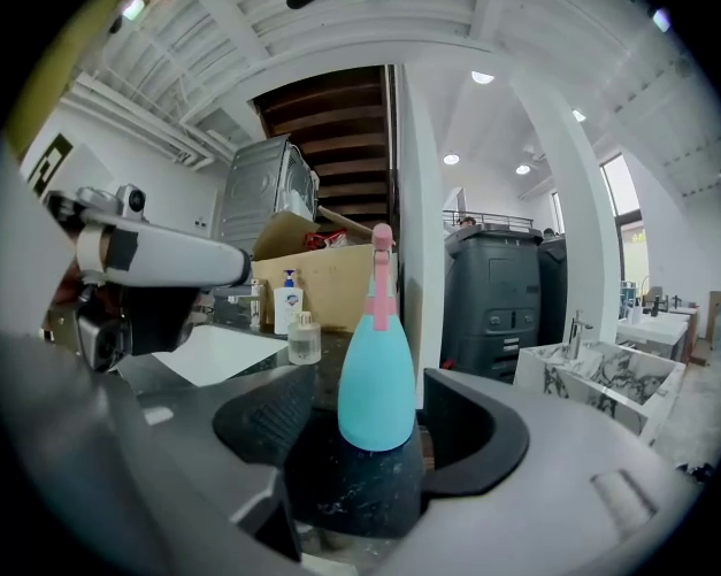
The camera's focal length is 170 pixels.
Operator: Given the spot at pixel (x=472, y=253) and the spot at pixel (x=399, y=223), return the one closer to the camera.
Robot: the spot at pixel (x=472, y=253)
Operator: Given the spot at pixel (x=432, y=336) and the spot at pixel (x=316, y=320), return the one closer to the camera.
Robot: the spot at pixel (x=316, y=320)
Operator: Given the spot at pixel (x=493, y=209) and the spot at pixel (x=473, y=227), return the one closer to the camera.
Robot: the spot at pixel (x=473, y=227)
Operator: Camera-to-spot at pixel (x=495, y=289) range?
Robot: 75.5 cm
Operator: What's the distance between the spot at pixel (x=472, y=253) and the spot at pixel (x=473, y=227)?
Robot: 13.6 cm
